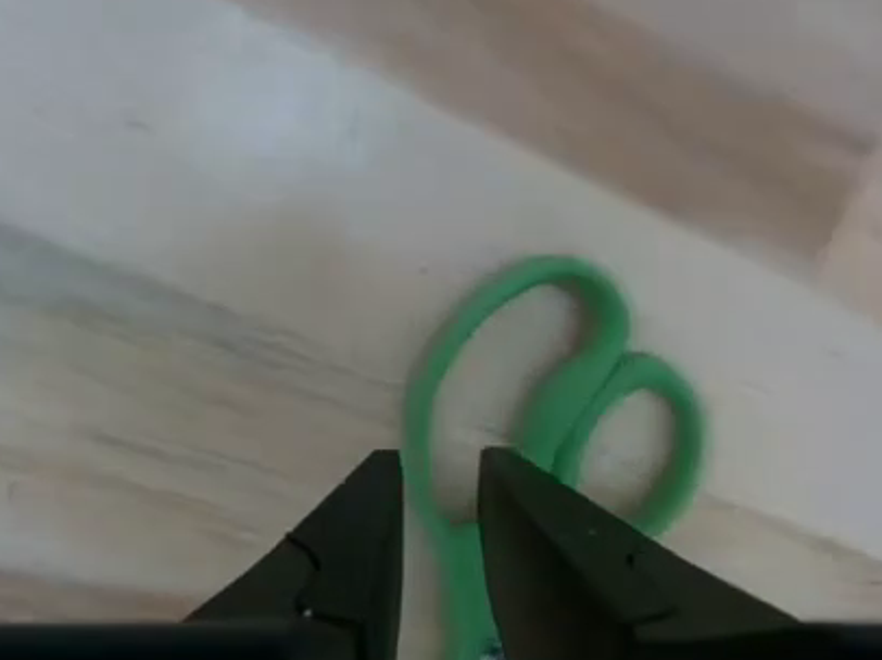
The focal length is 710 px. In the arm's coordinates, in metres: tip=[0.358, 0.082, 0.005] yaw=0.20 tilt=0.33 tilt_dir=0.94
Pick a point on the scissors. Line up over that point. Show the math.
Scissors: pixel (557, 398)
Where the gripper would land: (422, 459)
Error right in the image ~ 0.025 m
Error up in the image ~ 0.010 m
Image right, in the arm's axes = (cos(yaw), sin(yaw)) = (cos(0.20), sin(0.20)) = (0.980, 0.199)
Image up, in the arm's axes = (-sin(yaw), cos(yaw)) = (-0.199, 0.980)
Move = error right * image right + error up * image up = 0.025 * (0.980, 0.199) + 0.010 * (-0.199, 0.980) = (0.023, 0.015) m
New position = tip + move = (0.358, 0.082) + (0.023, 0.015) = (0.381, 0.097) m
Distance to move = sqrt(0.023**2 + 0.015**2) = 0.027 m
Lined up to begin with (within 0.02 m)? 0.027 >= 0.02, so no
